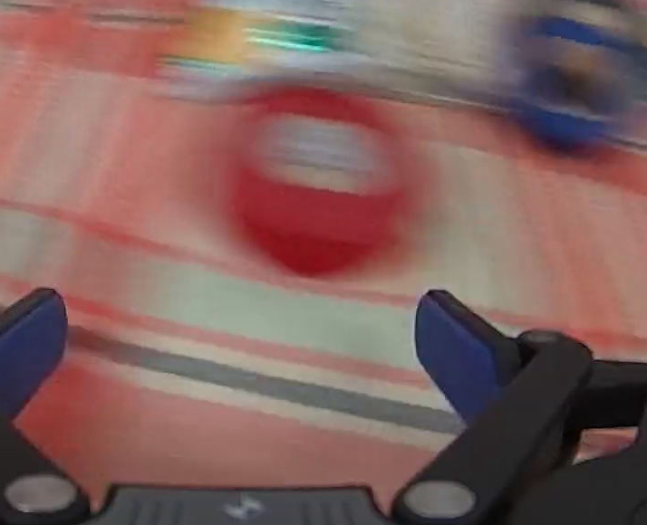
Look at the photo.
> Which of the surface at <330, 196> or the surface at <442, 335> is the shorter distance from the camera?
surface at <442, 335>
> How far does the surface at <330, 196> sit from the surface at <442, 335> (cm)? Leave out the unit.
8.0
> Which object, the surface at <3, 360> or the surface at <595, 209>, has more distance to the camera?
surface at <595, 209>
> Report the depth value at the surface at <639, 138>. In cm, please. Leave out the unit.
29.2
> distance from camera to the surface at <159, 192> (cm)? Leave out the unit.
20.0
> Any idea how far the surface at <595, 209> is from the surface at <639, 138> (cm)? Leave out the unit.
7.6
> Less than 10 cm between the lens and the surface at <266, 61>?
nope
